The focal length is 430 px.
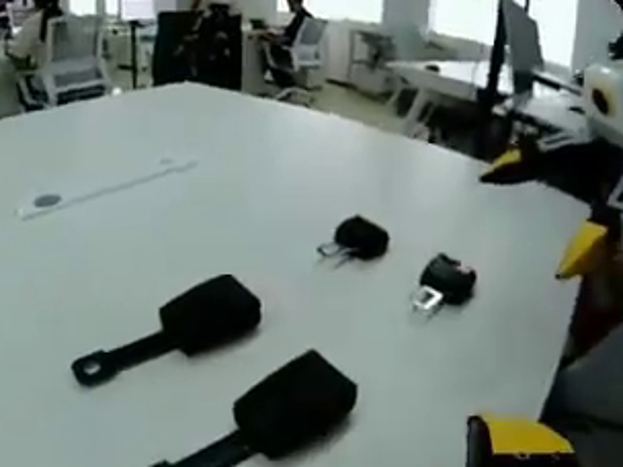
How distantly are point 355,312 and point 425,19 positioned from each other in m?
4.839

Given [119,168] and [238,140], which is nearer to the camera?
[119,168]

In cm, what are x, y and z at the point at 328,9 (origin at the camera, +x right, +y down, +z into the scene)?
(32.0, -275.3, 489.4)

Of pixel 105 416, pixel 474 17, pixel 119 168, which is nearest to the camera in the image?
pixel 105 416

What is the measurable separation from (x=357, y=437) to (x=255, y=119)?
0.781 meters

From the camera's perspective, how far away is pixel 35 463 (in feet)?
0.684

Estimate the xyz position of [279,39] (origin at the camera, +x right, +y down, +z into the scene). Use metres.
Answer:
(-0.264, -1.970, 4.126)

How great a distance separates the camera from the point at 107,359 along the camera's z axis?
29.5cm

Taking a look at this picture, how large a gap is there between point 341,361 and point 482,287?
20.5 cm

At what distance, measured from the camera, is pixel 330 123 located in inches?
37.60

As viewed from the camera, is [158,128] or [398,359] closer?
[398,359]

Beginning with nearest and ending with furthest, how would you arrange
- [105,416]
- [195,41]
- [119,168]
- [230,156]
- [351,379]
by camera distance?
[105,416]
[351,379]
[119,168]
[230,156]
[195,41]

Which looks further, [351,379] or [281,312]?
[281,312]

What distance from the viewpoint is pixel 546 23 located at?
3656 millimetres

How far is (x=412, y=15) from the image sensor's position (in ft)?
14.485

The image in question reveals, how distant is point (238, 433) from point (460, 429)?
16.3 cm

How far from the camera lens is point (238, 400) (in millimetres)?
267

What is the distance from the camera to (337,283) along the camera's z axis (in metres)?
0.435

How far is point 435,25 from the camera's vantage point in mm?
4401

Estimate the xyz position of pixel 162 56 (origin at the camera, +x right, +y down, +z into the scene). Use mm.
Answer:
(-1015, -1262, 2760)

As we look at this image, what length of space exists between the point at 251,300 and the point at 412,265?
20.6 cm

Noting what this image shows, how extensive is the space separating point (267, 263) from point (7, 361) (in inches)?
10.70

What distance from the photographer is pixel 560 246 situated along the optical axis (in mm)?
565
